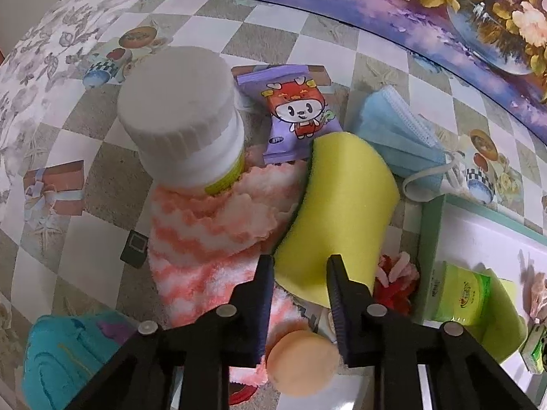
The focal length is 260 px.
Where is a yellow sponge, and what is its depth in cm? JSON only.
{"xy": [341, 211], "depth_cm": 13.0}
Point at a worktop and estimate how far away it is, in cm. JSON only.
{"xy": [102, 177], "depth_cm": 16.3}
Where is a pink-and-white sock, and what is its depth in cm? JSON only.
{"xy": [207, 240], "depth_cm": 11.6}
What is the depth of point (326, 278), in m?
0.12
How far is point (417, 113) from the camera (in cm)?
23.5
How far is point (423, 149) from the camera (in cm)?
19.3
